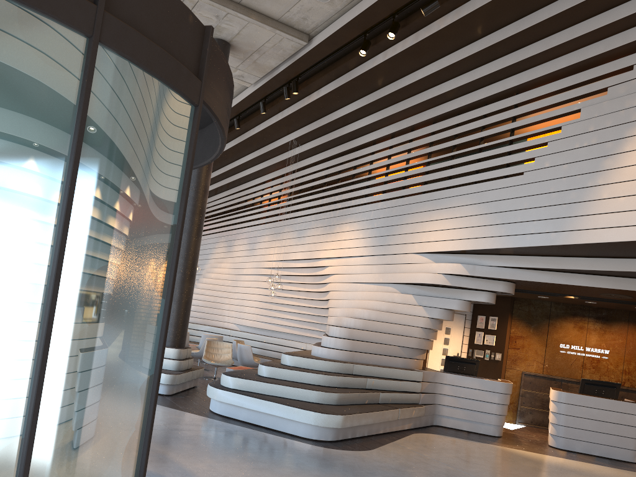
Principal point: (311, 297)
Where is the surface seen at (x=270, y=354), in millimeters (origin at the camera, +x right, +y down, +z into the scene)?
(-1078, 1498, 14343)

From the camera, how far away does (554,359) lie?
1088 centimetres

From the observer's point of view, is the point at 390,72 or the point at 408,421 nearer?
the point at 408,421

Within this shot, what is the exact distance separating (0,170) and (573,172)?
6890 mm

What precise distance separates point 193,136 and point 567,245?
5857 mm

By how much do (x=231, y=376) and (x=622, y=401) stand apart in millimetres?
5986

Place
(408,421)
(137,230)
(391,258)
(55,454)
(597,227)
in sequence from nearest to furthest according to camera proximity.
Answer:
(55,454) < (137,230) < (597,227) < (408,421) < (391,258)

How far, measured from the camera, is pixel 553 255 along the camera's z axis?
788 cm

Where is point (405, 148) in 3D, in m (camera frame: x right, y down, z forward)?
(1.75, -2.77, 10.17)

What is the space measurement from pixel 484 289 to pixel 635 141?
3.03 m

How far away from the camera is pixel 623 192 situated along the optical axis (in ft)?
21.0

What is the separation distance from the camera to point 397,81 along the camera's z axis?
9373 millimetres

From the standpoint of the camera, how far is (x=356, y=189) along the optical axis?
1145 centimetres

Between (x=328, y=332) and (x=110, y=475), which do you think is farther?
(x=328, y=332)

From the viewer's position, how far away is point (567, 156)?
7118 mm

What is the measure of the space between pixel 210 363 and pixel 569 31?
8.18 metres

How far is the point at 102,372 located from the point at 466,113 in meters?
8.18

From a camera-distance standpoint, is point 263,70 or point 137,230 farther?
point 263,70

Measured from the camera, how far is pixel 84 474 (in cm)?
219

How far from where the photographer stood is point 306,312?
44.0ft

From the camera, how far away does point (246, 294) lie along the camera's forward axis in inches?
606

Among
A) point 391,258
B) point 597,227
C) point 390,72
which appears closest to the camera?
point 597,227

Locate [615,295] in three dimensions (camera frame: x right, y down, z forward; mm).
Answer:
(4742, -28, 8555)
